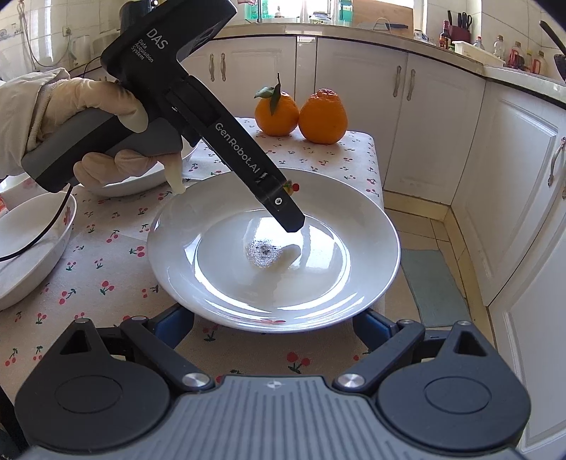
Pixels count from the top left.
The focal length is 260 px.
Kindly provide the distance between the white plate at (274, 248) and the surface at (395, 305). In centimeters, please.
79.9
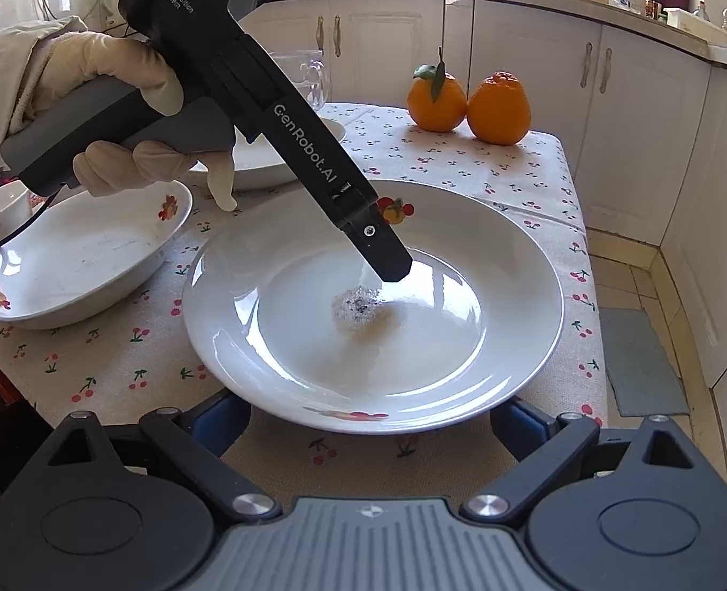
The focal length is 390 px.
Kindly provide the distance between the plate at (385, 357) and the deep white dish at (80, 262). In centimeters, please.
24.9
